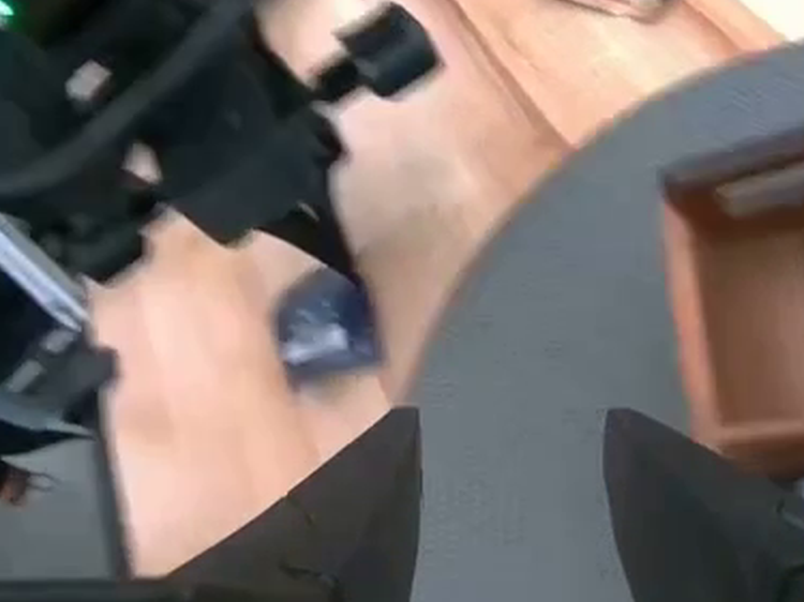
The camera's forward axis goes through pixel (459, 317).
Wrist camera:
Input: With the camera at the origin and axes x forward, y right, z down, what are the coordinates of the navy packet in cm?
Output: (35.1, -6.6, 0.5)
